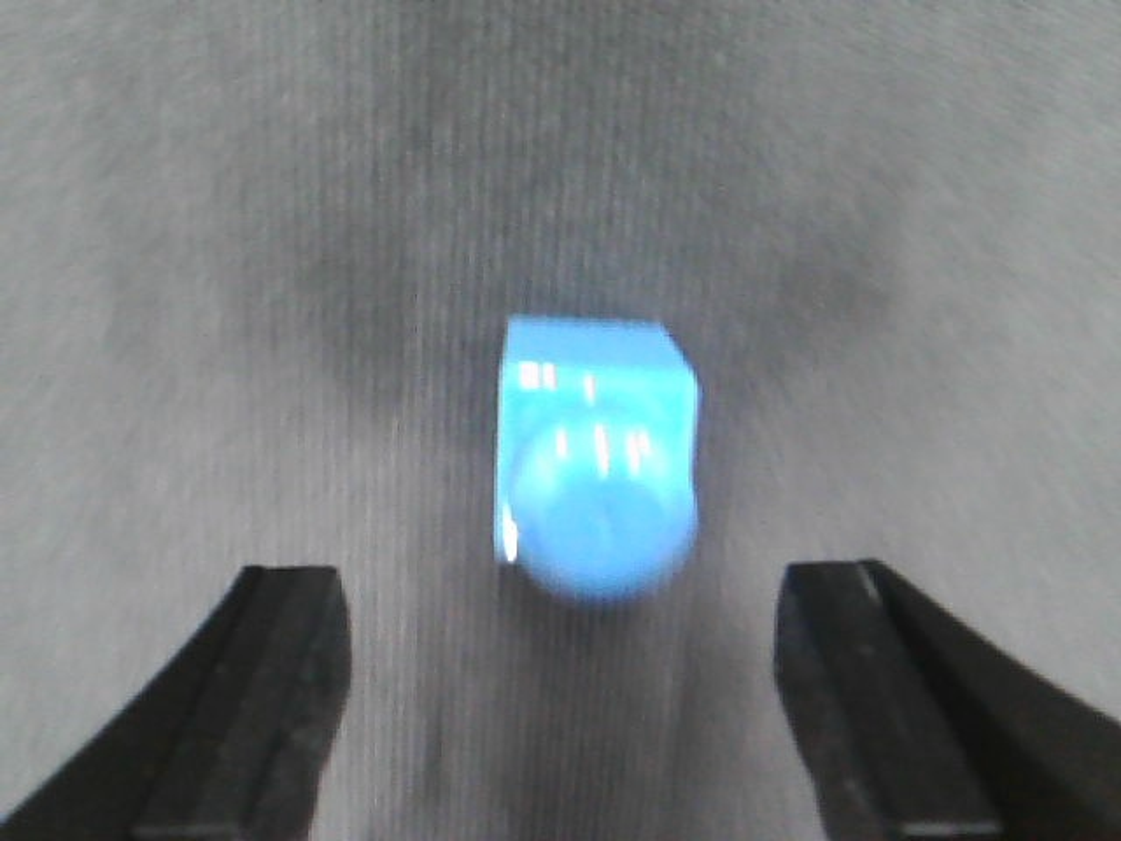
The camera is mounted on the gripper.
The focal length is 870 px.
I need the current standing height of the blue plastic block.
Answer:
5.4cm
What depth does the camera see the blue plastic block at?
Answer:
12.0cm
